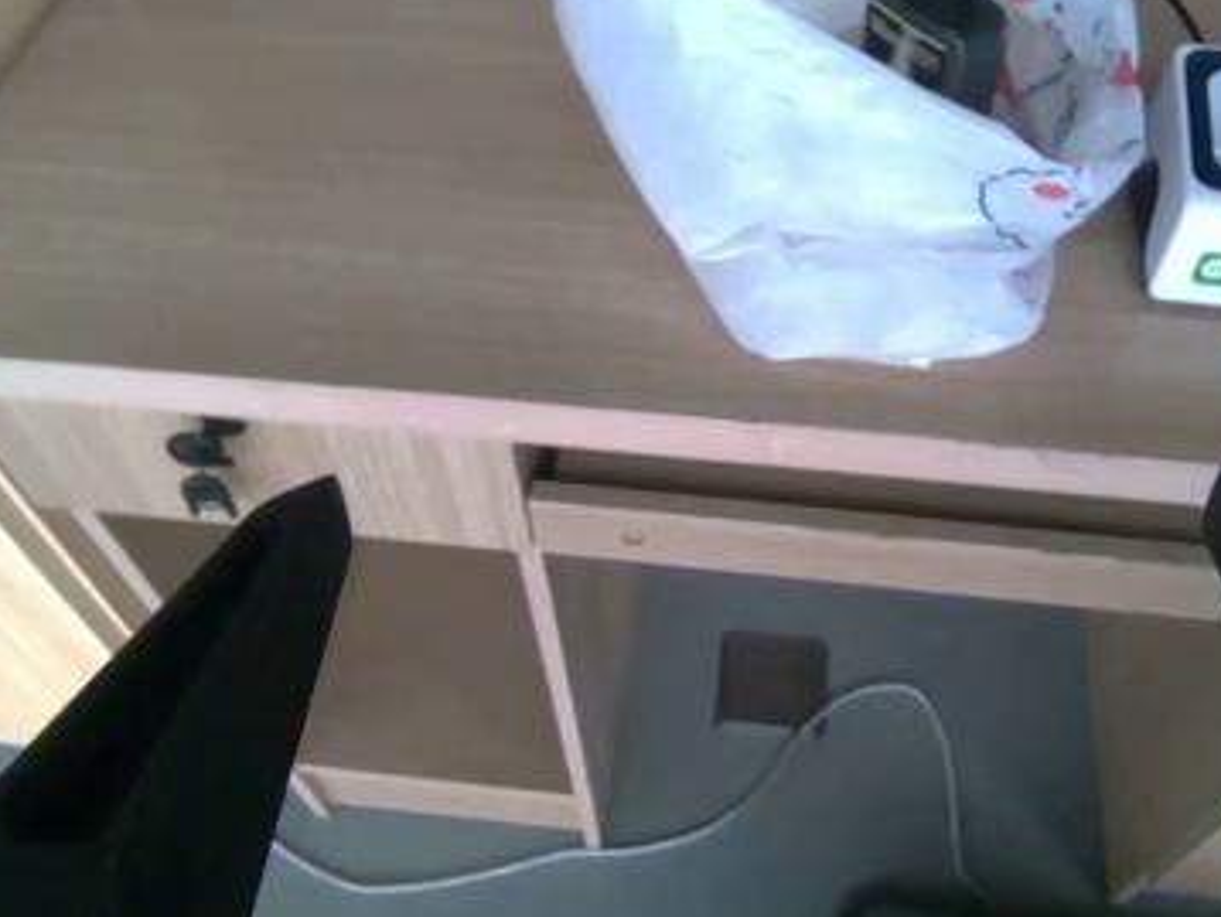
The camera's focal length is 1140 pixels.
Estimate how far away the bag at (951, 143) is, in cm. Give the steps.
Real span ≈ 22.8 cm
Edges: (612, 143), (1144, 143)
Span in pixels = 1144 − 612 = 532 px
Distance = focal length × real span / span in pixels = 1140 × 22.8 / 532 = 48.9 cm
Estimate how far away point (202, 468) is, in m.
0.588
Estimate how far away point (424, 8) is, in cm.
66.4
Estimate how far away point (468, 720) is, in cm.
105.7
